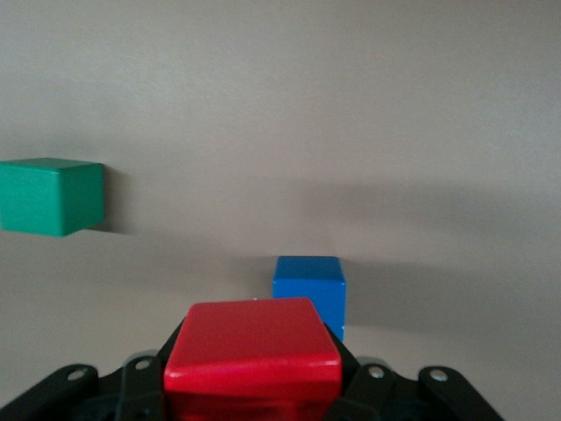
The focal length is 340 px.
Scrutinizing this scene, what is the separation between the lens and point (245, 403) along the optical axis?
0.102 m

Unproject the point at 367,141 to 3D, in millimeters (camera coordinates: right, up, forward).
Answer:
(63, 53, 253)

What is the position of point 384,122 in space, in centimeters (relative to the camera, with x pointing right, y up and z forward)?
(7.5, 6.6, 25.0)

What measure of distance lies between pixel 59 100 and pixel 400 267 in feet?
0.990

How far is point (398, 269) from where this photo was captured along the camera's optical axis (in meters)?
0.273

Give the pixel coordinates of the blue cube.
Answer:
[308, 291]

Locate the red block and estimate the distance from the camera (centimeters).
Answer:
[253,344], 11.1 centimeters

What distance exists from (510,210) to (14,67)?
1.308ft

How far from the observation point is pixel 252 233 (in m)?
0.276

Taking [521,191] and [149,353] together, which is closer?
[149,353]

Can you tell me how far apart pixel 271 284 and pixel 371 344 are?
0.100 metres

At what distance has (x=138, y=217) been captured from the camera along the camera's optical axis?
0.281m

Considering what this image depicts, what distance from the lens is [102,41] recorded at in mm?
254

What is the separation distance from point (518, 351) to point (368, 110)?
234 millimetres

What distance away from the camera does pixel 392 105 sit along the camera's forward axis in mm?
247

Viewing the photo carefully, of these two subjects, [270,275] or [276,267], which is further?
[270,275]

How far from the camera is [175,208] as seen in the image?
277 mm

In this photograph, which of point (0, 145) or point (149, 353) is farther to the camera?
point (0, 145)

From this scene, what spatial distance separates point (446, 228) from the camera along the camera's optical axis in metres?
0.263
